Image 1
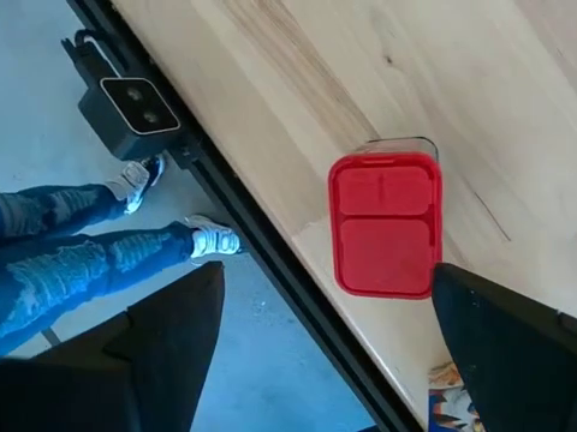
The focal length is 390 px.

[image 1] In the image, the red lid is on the right.
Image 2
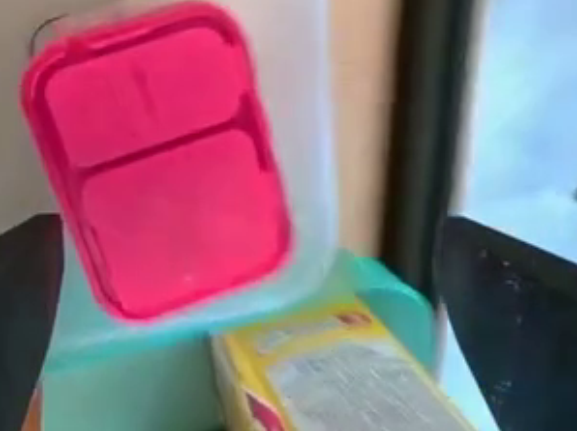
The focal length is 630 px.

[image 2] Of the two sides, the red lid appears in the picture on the left.
